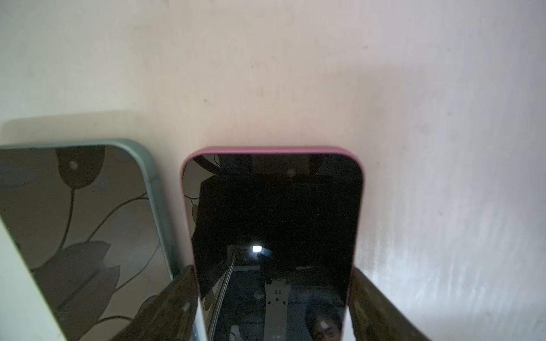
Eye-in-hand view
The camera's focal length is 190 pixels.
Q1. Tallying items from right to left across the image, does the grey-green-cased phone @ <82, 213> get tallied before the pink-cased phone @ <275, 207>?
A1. No

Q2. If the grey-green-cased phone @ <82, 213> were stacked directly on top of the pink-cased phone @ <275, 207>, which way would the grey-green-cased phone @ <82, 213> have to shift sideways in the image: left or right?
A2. Right

